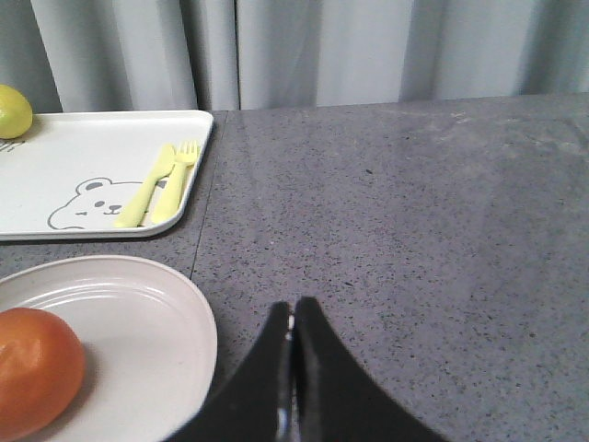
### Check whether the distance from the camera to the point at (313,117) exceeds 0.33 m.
yes

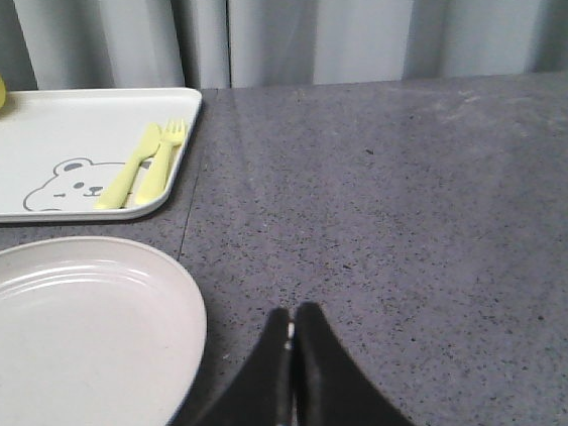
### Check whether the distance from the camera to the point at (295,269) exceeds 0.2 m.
yes

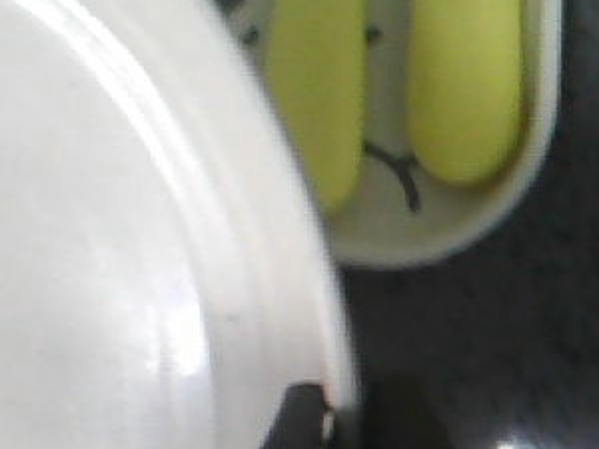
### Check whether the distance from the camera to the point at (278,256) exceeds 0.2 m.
no

